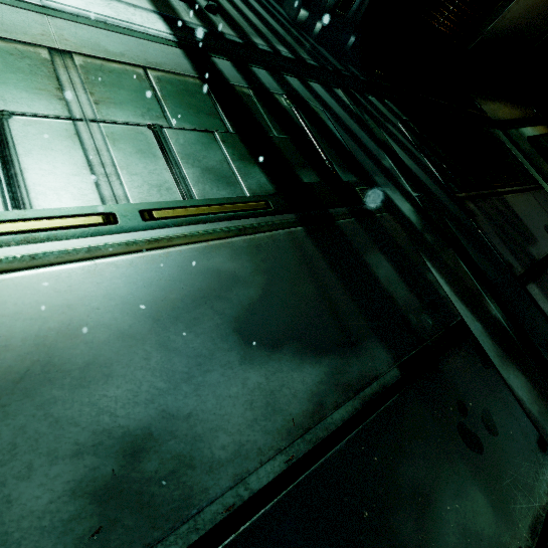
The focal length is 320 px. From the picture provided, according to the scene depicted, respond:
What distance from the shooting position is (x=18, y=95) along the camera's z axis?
3.09 ft

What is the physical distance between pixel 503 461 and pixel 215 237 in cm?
133

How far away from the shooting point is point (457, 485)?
105 cm

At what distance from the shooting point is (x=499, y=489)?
3.73 ft

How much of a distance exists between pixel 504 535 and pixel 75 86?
2.02m

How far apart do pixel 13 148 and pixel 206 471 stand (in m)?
0.96

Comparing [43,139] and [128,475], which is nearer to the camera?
[128,475]

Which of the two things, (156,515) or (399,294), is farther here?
(399,294)

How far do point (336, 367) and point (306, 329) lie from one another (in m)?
0.15

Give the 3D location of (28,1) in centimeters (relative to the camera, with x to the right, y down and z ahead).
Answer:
(-90, -100, 115)

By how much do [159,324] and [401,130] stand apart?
240 centimetres

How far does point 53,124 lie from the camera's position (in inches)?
37.6

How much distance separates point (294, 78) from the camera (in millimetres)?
1934

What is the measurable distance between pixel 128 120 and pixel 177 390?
0.92 metres

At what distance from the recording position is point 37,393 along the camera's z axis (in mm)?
643

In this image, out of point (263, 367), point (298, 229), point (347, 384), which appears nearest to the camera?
point (263, 367)

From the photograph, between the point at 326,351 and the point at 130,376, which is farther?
the point at 326,351

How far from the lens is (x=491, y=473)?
1.15 metres

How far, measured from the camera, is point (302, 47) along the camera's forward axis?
7.38 feet

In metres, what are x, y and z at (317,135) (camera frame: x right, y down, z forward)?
(0.24, -0.76, 1.73)

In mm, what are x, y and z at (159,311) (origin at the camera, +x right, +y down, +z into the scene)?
(-297, 96, 839)

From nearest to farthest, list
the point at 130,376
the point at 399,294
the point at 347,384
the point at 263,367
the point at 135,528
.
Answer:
the point at 135,528 < the point at 130,376 < the point at 263,367 < the point at 347,384 < the point at 399,294

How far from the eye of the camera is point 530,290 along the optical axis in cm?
213
